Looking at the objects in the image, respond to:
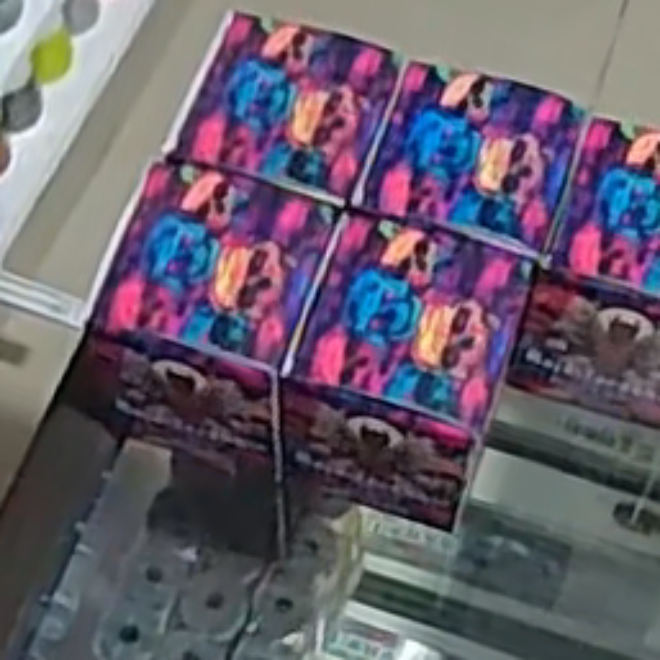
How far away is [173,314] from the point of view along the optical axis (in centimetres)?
52.9

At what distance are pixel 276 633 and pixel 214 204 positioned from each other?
0.275 meters

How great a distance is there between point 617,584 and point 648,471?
0.295 feet

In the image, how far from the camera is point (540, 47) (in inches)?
74.99

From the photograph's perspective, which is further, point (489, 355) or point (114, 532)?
point (114, 532)

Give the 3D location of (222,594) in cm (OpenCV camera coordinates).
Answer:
(-5.3, 13.0, 74.7)

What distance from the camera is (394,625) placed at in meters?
1.153

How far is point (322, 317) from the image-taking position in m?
0.532

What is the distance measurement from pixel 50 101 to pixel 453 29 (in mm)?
645

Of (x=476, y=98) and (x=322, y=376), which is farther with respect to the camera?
(x=476, y=98)

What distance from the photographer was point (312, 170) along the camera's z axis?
56.0 centimetres

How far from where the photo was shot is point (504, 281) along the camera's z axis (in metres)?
0.535

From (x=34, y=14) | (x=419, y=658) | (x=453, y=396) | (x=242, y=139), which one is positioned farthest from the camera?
(x=34, y=14)

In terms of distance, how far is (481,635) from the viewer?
1.157m

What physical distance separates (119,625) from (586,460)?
19.58 inches

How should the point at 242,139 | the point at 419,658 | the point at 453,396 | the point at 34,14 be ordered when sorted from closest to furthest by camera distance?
the point at 453,396, the point at 242,139, the point at 419,658, the point at 34,14

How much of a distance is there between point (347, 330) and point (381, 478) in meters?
0.067

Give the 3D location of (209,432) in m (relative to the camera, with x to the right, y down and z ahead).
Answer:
(-0.045, 0.039, 0.576)

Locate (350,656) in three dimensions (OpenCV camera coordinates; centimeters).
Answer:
(1.5, 24.6, 114.0)

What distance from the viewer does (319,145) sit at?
22.24 inches

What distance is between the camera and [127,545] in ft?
2.509

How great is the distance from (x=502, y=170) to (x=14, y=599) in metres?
0.242
